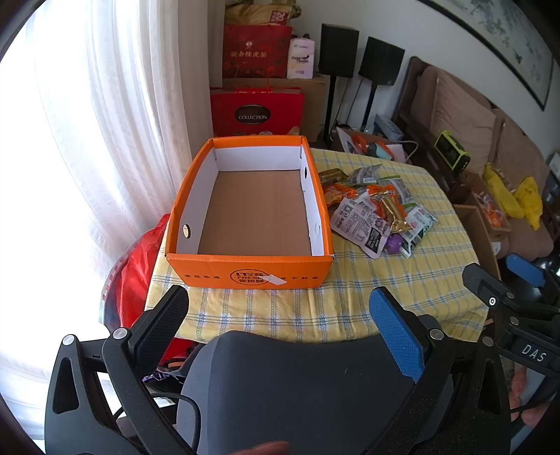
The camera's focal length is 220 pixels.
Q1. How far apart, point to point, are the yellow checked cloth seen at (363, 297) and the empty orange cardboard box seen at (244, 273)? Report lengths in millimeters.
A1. 164

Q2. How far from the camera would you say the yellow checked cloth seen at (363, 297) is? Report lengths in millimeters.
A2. 266

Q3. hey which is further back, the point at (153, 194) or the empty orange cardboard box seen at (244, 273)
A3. point at (153, 194)

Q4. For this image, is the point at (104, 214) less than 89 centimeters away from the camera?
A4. Yep

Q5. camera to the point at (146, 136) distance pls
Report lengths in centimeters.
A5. 34.2

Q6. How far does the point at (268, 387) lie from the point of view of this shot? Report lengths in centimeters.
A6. 16.6

